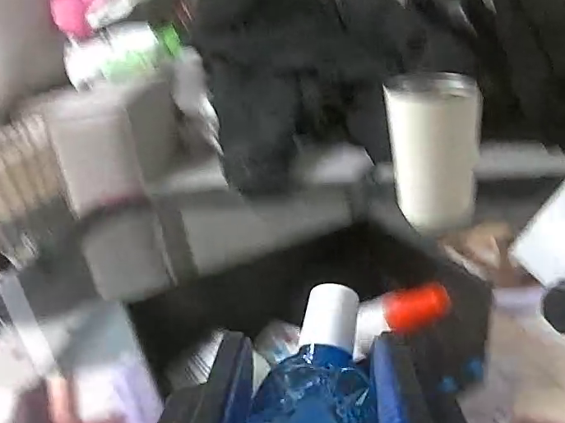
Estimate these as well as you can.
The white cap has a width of 1.3 centimeters.
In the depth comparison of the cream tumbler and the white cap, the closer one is the white cap.
